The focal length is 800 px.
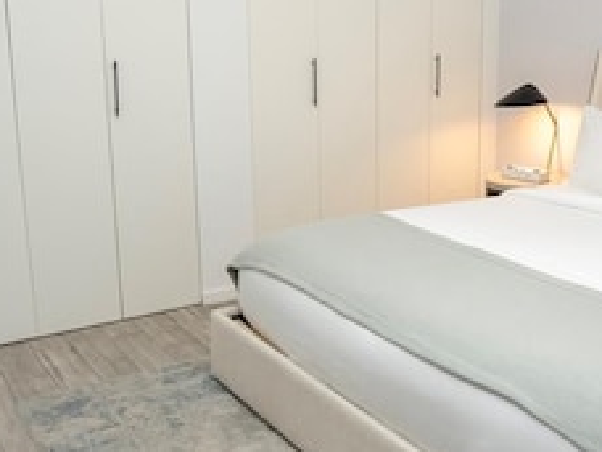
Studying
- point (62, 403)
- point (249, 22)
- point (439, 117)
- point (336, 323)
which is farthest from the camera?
point (439, 117)

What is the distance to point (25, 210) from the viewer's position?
3437 millimetres

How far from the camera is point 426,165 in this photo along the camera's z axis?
4.42 metres

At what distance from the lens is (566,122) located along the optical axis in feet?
13.4

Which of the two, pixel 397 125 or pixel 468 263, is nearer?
pixel 468 263

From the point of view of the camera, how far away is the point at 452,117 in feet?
14.6

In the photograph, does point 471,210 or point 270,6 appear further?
point 270,6

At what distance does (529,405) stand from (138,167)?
2.39 metres

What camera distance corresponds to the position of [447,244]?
2.58 meters

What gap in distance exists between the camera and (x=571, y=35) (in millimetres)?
3966

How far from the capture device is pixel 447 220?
292 cm

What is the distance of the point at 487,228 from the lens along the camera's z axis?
2808mm

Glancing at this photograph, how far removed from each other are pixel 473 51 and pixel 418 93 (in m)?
0.45

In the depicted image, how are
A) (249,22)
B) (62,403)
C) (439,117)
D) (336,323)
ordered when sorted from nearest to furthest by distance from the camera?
(336,323) → (62,403) → (249,22) → (439,117)

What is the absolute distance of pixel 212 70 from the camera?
145 inches

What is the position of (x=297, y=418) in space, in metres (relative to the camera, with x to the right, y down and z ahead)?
(0.00, 0.58, 2.49)

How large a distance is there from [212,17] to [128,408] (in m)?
1.73

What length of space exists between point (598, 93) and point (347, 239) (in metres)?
1.78

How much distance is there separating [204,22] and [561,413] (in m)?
2.60

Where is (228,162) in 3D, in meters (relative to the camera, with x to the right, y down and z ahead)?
(-0.31, -0.30, 3.82)

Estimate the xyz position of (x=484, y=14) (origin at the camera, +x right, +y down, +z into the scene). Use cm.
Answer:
(105, -120, 440)

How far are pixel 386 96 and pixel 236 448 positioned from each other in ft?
7.20

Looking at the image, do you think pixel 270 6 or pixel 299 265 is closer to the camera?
pixel 299 265
